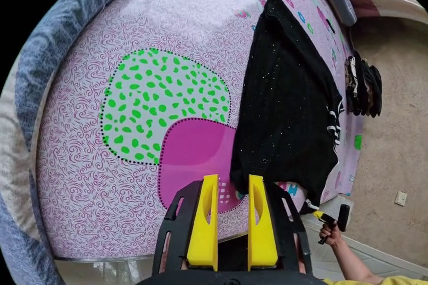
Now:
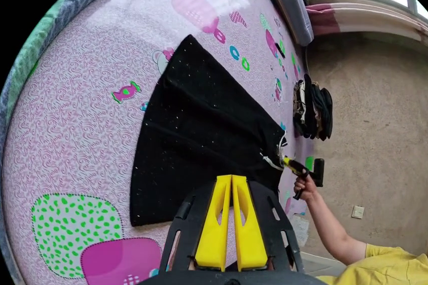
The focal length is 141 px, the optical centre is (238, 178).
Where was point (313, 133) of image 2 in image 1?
[364, 109]
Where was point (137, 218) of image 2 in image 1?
[244, 107]
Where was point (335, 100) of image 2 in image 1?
[382, 82]
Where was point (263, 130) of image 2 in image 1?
[330, 85]
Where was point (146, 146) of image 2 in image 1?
[256, 52]
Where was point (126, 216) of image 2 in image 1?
[235, 102]
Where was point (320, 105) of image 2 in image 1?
[371, 80]
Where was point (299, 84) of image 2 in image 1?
[349, 59]
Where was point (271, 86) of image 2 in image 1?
[329, 53]
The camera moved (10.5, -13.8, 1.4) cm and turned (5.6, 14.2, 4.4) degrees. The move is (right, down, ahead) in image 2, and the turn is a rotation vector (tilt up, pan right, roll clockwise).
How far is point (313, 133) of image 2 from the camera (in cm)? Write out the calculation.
Same point in image 1: (364, 109)
Lens distortion: too large to triangulate
Depth by eye: about 82.5 cm
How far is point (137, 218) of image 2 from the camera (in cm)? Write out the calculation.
Same point in image 1: (244, 107)
Lens distortion: too large to triangulate
Depth by eye: about 17.5 cm
